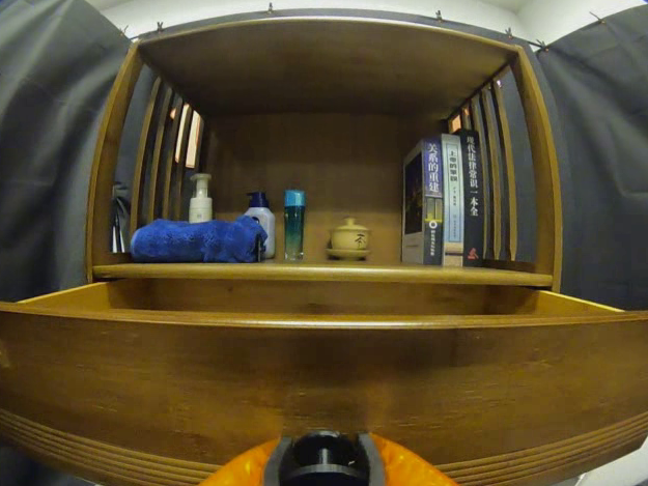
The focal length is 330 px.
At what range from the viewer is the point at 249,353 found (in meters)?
0.132

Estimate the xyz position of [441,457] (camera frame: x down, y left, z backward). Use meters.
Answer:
(0.123, -0.061, -0.128)

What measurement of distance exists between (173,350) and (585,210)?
136.4 cm

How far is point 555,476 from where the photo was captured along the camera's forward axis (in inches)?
4.77

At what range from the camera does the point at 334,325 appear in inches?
5.28

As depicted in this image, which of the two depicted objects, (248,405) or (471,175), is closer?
(248,405)

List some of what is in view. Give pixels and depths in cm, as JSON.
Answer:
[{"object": "drawer", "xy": [317, 381], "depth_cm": 13.2}]

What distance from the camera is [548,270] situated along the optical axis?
32.9 cm

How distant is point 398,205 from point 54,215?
1077mm

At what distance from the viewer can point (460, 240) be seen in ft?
1.720

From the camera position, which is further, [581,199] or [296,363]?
[581,199]

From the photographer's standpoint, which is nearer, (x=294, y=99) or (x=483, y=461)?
(x=483, y=461)

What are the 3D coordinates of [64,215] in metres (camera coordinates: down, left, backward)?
(-0.159, 0.895, -0.898)

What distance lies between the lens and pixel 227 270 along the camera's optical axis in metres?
0.340

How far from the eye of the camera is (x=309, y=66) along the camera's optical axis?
516 millimetres

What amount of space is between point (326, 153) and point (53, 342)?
69.3cm

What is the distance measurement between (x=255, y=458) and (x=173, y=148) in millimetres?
633

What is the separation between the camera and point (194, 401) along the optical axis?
13.0 cm
